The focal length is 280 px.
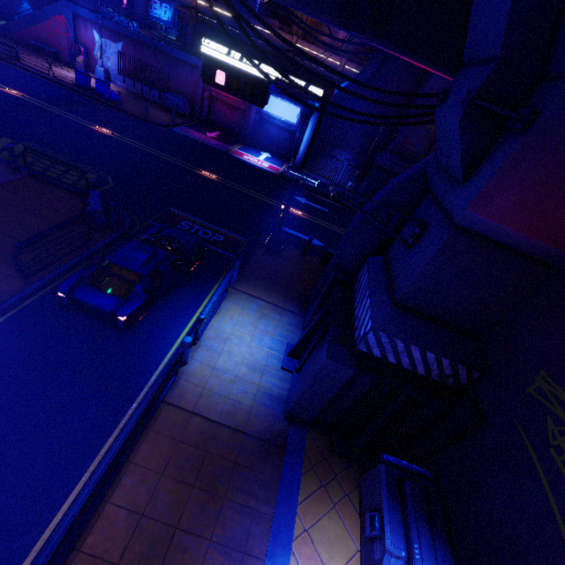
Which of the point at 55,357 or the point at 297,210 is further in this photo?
the point at 297,210

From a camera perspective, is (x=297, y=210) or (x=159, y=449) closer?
(x=159, y=449)

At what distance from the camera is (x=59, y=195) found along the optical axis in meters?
11.8

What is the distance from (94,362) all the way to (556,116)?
10146 millimetres

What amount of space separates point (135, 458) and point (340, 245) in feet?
26.5

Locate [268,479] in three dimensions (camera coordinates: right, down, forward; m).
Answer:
(-0.32, 4.58, 6.55)

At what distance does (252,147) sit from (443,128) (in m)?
25.0

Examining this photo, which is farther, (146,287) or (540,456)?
(146,287)

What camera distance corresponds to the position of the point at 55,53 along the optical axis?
2672 cm

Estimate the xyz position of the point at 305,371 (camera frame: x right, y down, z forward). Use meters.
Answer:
(0.66, 2.58, 8.23)

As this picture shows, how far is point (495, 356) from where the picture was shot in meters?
6.72

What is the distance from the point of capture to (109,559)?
486 centimetres

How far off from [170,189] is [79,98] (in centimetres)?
1426

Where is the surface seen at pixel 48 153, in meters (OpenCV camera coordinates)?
(-11.88, -6.58, 14.38)

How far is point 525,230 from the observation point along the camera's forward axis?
4.40 meters

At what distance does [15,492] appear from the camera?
5.21 meters

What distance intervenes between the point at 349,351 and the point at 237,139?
2719 centimetres

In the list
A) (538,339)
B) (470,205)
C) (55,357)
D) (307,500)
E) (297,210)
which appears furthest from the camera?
(297,210)

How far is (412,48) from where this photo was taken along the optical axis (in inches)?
278

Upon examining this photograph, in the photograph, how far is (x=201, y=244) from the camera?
1124 cm

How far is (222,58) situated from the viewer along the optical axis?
10234 millimetres

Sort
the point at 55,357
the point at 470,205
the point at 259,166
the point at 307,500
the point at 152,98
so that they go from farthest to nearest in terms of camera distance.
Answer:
the point at 152,98 > the point at 259,166 > the point at 55,357 > the point at 307,500 > the point at 470,205

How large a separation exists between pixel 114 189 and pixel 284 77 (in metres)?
10.2
